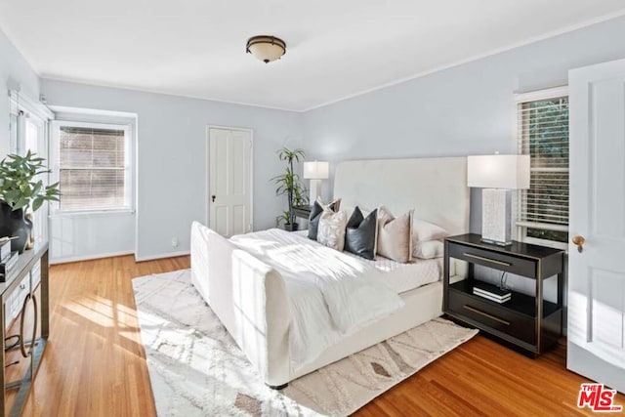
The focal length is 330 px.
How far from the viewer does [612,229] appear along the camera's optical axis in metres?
2.04

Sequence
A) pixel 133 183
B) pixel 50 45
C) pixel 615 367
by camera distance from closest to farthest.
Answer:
pixel 615 367 → pixel 50 45 → pixel 133 183

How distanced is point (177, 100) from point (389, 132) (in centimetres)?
321

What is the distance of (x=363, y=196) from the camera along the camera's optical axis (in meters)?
4.35

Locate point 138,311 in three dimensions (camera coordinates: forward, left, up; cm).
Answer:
(316, 168, -99)

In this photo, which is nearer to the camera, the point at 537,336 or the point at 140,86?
the point at 537,336

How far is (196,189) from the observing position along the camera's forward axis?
523 centimetres

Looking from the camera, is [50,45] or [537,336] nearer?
[537,336]

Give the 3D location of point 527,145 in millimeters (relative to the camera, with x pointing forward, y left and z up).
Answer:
(2900, -1907, 562)

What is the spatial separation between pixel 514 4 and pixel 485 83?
0.97 metres

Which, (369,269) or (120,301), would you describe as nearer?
(369,269)

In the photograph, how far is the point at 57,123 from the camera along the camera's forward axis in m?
4.71

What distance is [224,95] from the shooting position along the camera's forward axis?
16.4ft

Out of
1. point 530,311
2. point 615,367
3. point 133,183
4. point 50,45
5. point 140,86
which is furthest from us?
point 133,183

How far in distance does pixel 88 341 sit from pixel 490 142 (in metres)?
3.93

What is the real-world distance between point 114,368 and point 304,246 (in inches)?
67.0

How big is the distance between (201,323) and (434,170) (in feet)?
9.00

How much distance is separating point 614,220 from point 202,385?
277 centimetres

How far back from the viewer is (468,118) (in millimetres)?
3346

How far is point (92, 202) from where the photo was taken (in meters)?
5.11

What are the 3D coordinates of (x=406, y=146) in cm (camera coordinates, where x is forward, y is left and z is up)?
(403, -116, 76)

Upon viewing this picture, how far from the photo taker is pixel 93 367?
2266 mm

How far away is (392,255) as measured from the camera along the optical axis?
2.98 metres
